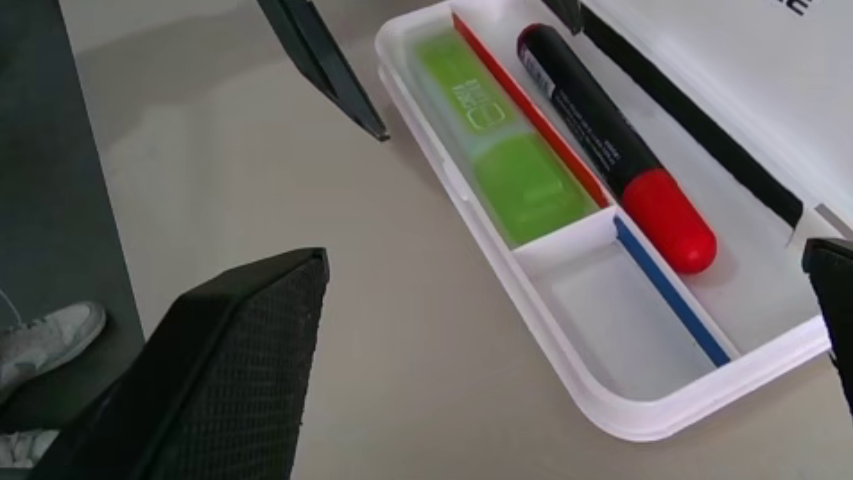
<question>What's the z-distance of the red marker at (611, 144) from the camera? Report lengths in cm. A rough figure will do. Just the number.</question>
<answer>24</answer>
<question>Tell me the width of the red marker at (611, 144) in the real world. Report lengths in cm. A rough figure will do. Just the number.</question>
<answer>2</answer>
